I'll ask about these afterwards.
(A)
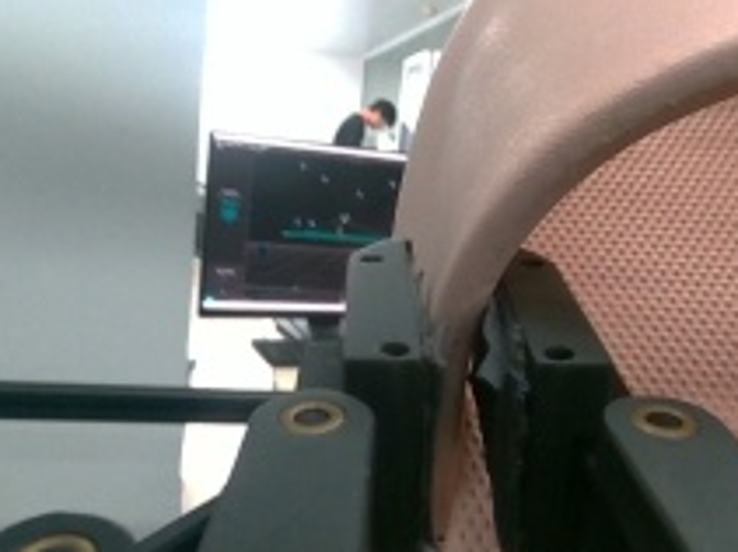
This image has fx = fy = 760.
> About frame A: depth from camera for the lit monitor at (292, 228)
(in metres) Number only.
1.54
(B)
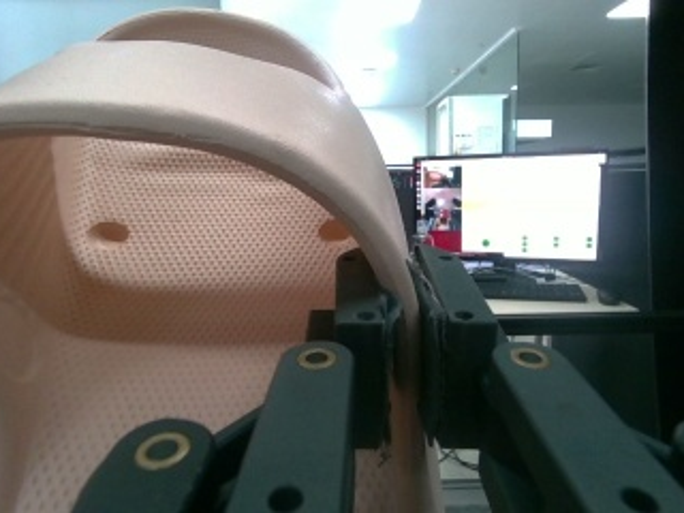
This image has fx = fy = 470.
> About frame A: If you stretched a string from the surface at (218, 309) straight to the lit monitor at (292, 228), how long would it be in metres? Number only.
0.22
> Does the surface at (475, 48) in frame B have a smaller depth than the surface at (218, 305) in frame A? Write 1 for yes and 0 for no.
0
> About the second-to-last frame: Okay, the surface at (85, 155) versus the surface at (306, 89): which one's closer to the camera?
surface at (85, 155)
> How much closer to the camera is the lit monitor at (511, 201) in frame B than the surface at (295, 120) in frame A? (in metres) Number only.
3.53
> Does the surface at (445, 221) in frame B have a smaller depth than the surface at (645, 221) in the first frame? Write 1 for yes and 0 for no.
0
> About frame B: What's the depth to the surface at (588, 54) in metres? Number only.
4.28
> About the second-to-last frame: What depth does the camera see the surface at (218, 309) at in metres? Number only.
1.51
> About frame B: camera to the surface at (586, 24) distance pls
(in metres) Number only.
4.11
